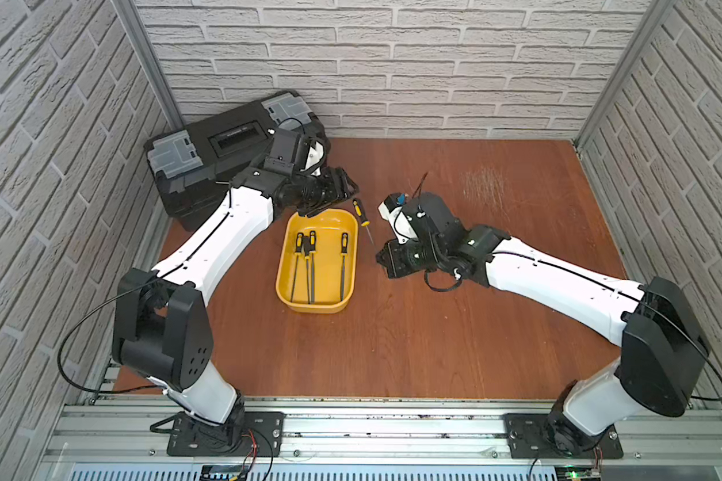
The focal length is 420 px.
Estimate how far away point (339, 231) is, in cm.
102.5
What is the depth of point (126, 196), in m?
0.973
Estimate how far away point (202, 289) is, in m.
0.469
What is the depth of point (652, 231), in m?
0.976
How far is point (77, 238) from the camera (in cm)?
80.3
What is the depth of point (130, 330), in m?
0.458
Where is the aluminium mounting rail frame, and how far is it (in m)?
(335, 431), 0.772 m
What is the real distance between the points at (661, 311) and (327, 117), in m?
0.923
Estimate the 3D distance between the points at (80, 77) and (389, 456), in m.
0.913
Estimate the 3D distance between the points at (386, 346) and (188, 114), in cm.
83.6
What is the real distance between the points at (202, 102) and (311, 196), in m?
0.622
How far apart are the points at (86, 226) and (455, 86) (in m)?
0.924
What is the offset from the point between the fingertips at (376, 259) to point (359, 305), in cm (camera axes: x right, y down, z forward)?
-3.4, 11.8, 8.4
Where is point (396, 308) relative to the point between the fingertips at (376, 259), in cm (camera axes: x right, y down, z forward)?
4.6, 12.3, 8.5
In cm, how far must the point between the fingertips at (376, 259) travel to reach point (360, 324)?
16.5
